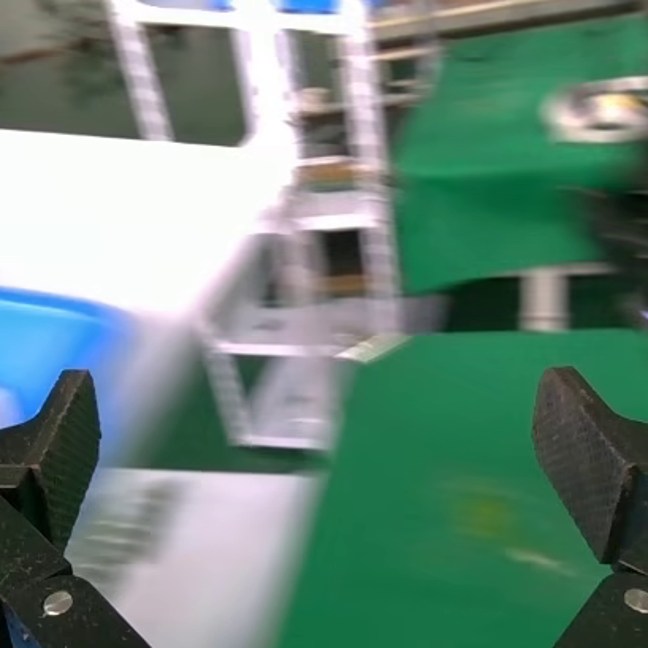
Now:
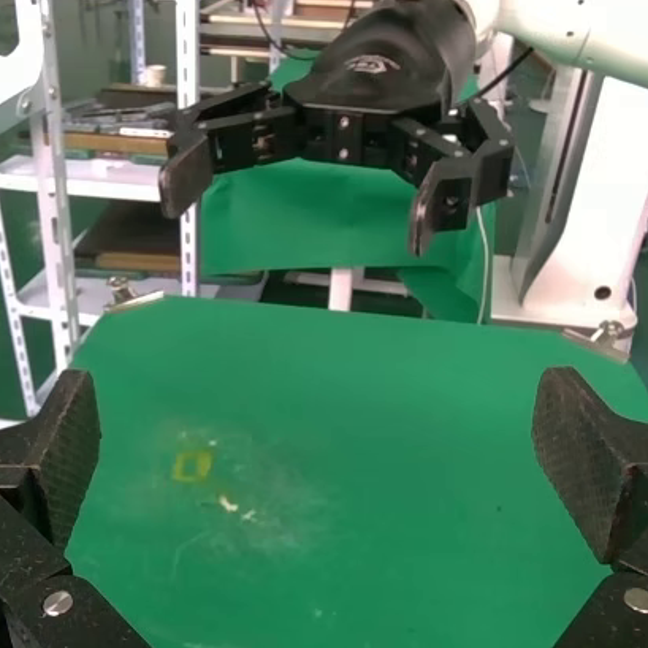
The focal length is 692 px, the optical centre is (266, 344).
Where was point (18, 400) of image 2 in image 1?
[226, 428]
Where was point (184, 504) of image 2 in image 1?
[495, 561]
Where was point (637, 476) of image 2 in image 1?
on the gripper
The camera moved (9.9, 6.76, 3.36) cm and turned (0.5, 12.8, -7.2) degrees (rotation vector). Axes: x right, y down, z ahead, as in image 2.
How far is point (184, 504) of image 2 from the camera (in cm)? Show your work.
In image 1: (495, 561)
Lens distortion: small
With the camera's turn undone = (495, 561) rotated by (-0.5, -12.8, 7.2) degrees = (306, 575)
Disparity in x = 306 - 184 = 122 px
Pixels from centre = 306 - 266 = 40 px
Depth = (focal length * move right - pixels from centre * move ahead) / disparity = (692 * 9.9 - 40 * 3.36) / 122 = (6850.8 - 134.4) / 122 = 6716.4 / 122 = 55.1 cm
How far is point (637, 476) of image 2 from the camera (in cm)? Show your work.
In image 1: it moves with the camera, so can't triangulate
Estimated depth: about 11.8 cm
